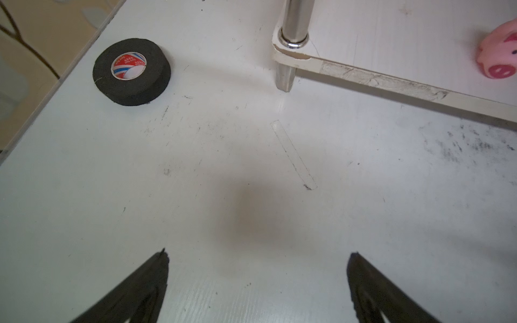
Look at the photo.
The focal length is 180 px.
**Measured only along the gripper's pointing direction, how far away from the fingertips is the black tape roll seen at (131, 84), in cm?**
17.1 centimeters from the fingertips.

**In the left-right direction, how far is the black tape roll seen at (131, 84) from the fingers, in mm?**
Roughly 152 millimeters left for the black tape roll seen at (131, 84).

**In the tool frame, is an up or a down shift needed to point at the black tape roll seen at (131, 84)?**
In the gripper's frame, pointing straight at the black tape roll seen at (131, 84) requires the gripper to move up.

